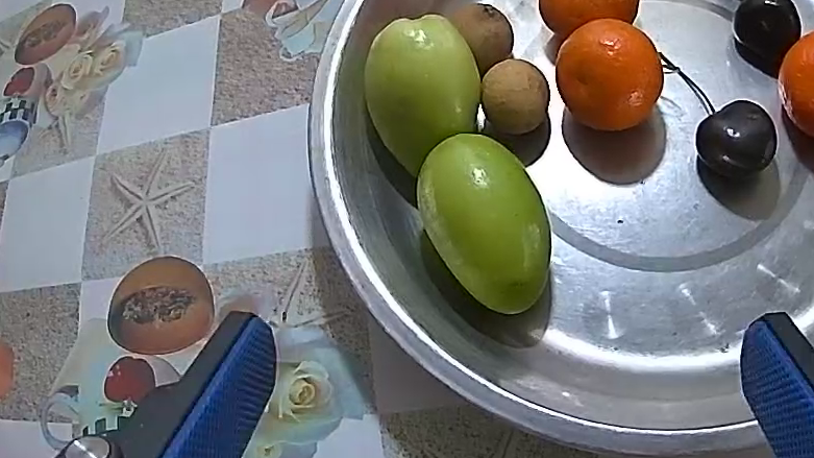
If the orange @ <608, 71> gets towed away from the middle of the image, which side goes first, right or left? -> right
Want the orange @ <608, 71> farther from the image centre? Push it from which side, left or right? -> left
